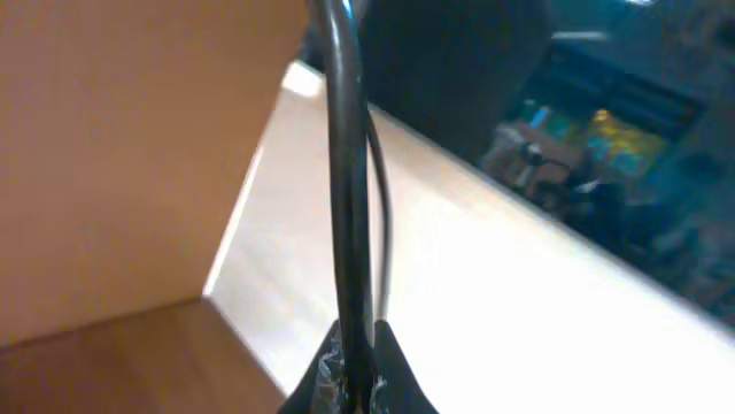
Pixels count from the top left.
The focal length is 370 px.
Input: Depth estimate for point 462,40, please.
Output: Roughly 56.1 centimeters from the viewpoint.
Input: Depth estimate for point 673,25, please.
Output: Roughly 45.5 centimeters from the viewpoint.
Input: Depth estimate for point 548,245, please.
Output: Roughly 35.4 centimeters from the viewpoint.
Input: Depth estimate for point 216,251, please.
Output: Roughly 57.2 centimeters from the viewpoint.
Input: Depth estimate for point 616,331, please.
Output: Roughly 32.0 centimeters from the viewpoint.
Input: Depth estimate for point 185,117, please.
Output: Roughly 42.1 centimeters from the viewpoint.
